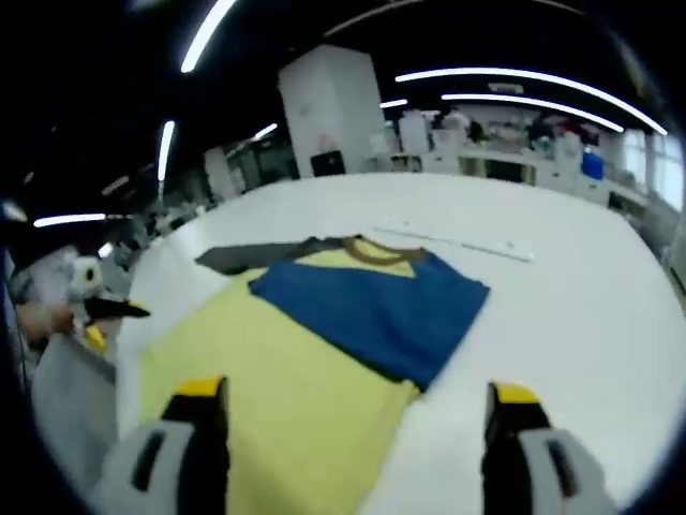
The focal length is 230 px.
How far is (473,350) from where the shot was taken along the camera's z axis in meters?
0.175

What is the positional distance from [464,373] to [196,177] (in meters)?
6.145

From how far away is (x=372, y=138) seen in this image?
2.364 metres

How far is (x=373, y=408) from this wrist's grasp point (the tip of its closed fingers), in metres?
0.049

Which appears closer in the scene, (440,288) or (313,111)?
(440,288)

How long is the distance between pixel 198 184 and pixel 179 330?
5815mm

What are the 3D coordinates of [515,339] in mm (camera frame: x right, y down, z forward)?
(156, 62, 169)

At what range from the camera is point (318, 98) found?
7.357ft

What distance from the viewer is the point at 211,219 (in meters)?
1.026

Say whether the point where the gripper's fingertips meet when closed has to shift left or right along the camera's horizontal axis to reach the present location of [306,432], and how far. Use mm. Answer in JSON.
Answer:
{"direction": "left", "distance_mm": 47}

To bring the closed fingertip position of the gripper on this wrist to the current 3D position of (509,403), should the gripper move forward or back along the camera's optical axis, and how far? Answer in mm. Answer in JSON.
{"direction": "back", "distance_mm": 63}

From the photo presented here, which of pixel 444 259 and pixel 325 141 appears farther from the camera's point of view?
pixel 325 141

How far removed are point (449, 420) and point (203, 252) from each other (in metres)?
0.703

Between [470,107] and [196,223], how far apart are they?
19.638 ft

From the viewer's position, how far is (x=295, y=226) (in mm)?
546

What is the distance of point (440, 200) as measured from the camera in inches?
21.14

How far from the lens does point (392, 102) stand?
13.514 ft

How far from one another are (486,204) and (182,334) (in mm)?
685

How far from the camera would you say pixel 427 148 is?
79.14 inches

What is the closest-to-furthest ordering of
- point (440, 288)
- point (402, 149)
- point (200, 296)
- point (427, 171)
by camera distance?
point (440, 288) → point (200, 296) → point (427, 171) → point (402, 149)

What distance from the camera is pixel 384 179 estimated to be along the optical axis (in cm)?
86.5

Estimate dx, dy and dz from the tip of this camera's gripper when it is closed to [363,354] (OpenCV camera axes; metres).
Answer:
(-0.002, 0.014, 0.062)

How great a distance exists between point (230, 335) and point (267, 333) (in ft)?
0.185

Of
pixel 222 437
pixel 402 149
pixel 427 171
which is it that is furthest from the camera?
pixel 402 149

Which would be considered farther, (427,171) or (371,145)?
(371,145)

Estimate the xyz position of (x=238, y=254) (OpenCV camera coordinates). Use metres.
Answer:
(-0.261, -0.047, 0.466)

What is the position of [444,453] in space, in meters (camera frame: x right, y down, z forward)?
(0.061, 0.119, 0.106)
